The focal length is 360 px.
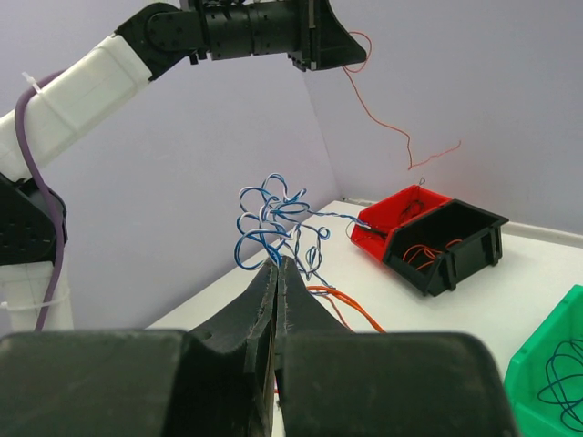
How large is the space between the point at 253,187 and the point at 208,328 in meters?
0.83

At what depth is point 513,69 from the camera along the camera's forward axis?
21.80 inches

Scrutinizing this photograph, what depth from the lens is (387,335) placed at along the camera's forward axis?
34 mm

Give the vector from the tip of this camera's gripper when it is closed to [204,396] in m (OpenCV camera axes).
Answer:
(-0.005, 0.001, -0.109)

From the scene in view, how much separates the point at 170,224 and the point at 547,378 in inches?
27.75

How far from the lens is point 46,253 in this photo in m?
0.38

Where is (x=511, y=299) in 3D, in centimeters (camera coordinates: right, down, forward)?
(32.3, 11.5, 52.7)

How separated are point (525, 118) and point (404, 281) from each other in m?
0.33

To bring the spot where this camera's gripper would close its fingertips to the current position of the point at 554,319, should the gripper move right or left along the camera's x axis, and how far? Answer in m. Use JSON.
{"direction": "right", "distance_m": 0.291}

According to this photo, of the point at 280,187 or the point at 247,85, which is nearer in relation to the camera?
the point at 247,85

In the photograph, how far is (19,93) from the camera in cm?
60.4

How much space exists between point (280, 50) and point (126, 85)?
0.18 m

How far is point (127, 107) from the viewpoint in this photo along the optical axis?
708 mm

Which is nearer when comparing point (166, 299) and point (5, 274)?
point (5, 274)

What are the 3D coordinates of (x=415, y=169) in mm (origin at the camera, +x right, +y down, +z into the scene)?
(276, -116, 810)

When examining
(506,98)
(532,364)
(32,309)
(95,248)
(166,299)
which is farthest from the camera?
(166,299)

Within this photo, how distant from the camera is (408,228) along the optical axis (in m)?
0.65

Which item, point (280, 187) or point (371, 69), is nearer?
point (371, 69)

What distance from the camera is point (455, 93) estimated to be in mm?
647

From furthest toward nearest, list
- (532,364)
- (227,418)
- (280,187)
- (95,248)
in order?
(280,187) → (95,248) → (532,364) → (227,418)

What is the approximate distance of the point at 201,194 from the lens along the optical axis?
827 millimetres

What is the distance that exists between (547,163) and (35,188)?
0.73 metres

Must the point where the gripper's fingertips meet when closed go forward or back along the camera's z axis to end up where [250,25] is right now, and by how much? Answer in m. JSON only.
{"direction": "forward", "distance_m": 0.252}

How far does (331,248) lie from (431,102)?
1.202 feet

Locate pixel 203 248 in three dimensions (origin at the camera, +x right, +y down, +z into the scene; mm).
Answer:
(-212, 66, 853)

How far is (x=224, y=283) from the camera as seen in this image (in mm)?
838

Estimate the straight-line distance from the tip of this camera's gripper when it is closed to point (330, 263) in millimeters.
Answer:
628
